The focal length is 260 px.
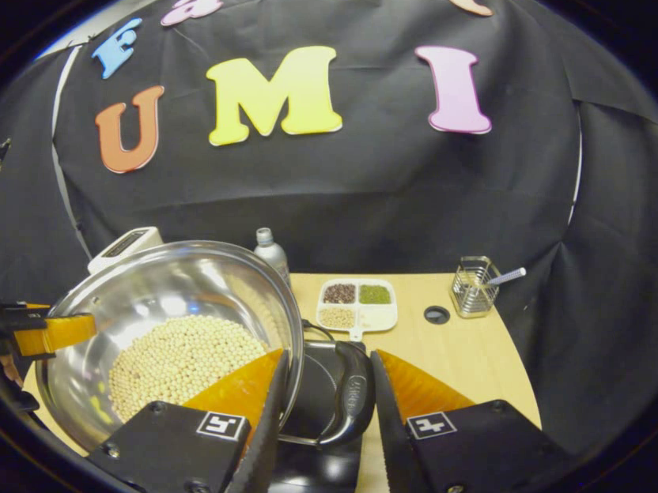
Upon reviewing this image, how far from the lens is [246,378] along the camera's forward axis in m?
0.098

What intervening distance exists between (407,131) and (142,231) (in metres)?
0.783

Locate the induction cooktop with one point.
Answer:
(323, 470)

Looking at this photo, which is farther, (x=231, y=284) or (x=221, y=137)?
(x=221, y=137)

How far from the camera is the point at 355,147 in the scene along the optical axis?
1.959ft

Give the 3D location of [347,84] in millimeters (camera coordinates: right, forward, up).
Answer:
(49, 520, 469)

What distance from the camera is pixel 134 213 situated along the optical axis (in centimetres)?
69.1

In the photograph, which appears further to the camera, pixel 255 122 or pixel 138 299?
pixel 255 122

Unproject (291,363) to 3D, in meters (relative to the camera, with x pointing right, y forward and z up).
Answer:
(-0.020, 0.124, -0.072)

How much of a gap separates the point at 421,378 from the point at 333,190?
606 mm

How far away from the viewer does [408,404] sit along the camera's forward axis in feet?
0.251

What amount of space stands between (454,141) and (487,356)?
0.565m

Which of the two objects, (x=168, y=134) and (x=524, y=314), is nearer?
(x=168, y=134)

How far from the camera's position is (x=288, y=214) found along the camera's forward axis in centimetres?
69.4

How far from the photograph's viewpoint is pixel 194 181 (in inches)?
25.61

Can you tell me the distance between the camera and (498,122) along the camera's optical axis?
0.487 meters

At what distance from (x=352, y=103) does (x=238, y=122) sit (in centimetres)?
30.4

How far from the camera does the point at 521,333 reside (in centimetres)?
77.0
